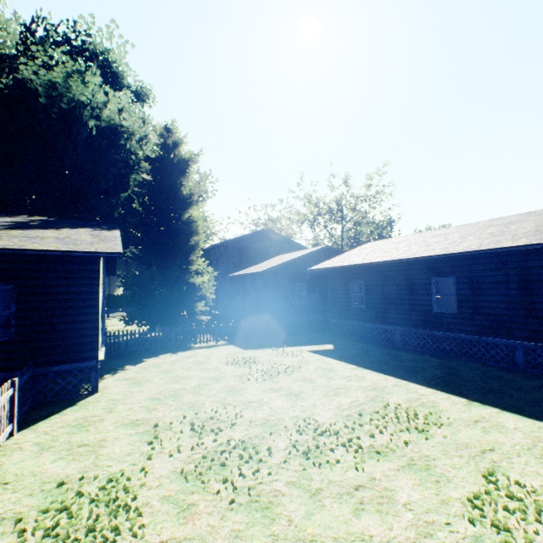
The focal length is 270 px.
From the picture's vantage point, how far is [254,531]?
3.67 metres

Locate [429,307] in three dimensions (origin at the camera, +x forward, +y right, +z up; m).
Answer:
(12.81, 7.47, -1.70)

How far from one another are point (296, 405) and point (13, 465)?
6.10 meters

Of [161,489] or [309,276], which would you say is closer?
[161,489]

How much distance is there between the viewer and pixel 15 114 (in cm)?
1708

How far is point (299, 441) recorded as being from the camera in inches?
228

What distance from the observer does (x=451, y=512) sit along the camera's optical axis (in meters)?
3.90

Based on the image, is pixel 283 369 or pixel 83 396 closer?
pixel 83 396

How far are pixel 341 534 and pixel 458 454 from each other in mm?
3117

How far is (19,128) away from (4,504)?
22571 millimetres

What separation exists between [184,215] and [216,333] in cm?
918

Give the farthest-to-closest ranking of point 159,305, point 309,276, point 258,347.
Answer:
point 309,276 → point 159,305 → point 258,347

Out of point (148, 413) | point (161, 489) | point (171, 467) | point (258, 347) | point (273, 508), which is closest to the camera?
point (273, 508)

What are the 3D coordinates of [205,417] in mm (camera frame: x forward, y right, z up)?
(6840, -1657, -3687)

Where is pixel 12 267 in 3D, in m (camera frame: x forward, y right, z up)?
(7.95, -7.59, 0.11)

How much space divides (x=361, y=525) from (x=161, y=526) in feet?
9.09

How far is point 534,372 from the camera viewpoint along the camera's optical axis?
968 centimetres

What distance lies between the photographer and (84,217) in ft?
77.6

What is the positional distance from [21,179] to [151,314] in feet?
49.4

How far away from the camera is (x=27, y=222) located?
10664 millimetres

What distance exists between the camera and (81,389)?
9.20 metres

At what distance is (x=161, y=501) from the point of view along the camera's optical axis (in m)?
4.24

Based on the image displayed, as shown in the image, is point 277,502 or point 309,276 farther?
point 309,276
